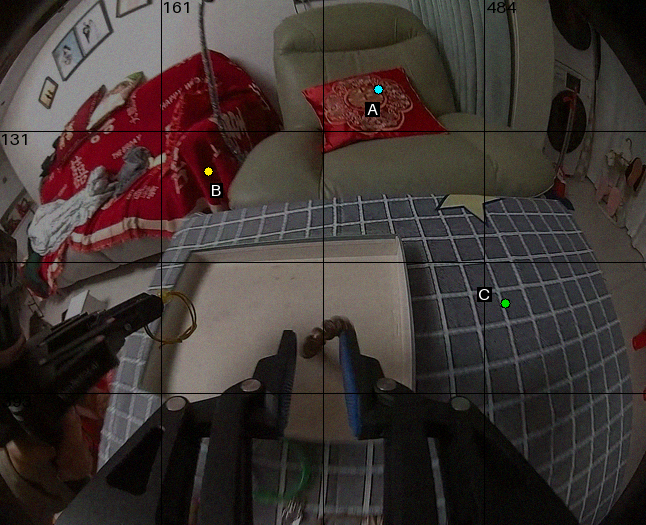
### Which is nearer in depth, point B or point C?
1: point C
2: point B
1

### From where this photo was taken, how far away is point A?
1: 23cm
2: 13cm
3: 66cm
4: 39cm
3

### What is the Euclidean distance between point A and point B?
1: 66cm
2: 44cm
1

